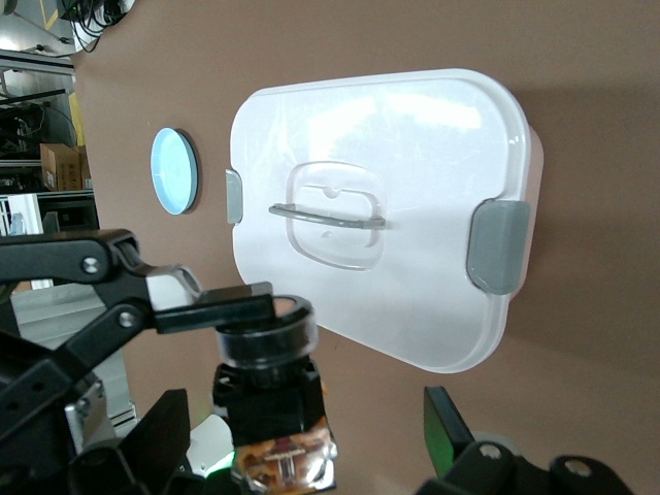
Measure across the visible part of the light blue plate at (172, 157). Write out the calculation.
Real size ≈ 18.3 cm
Edges: (170, 128), (178, 214)
Size in pixels = √((178 - 170)² + (214 - 128)²) = 86 px
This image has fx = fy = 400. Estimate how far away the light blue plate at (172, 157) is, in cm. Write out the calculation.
Distance = focal length · real size / size in pixels = 400 · 18.3 / 86 = 85.1 cm
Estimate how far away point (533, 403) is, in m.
0.431
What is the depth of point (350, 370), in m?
0.617
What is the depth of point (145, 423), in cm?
12.3
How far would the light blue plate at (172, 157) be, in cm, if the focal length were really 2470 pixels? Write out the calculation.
Distance = focal length · real size / size in pixels = 2470 · 18.3 / 86 = 525.6 cm
